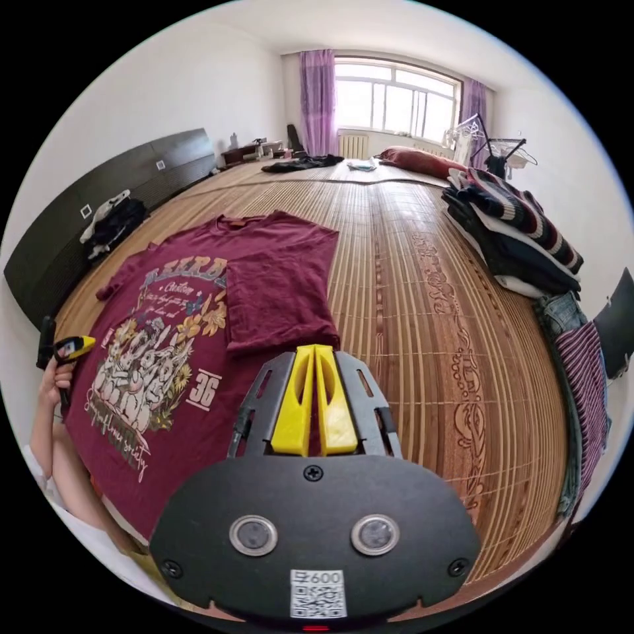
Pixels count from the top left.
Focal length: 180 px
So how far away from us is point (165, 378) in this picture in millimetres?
241 millimeters
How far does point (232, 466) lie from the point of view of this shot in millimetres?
43 millimeters
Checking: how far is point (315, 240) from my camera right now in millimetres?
429 millimeters
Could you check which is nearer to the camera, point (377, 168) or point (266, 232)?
point (266, 232)
